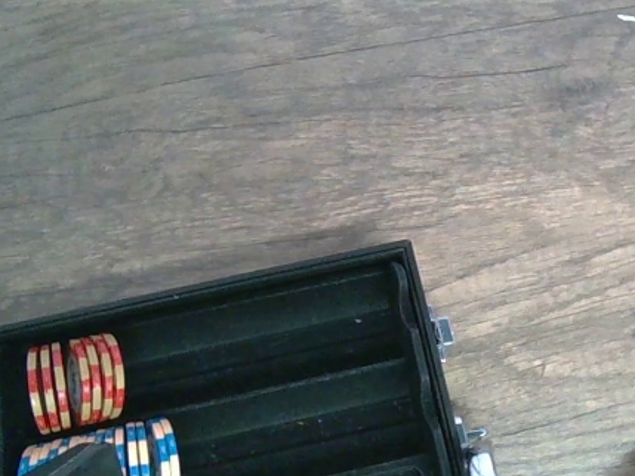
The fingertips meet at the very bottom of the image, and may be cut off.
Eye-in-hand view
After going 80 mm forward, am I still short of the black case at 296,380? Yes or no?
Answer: Yes.
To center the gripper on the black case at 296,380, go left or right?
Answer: Left, I think.
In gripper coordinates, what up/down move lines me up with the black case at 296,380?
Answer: The gripper should go 98 mm down.
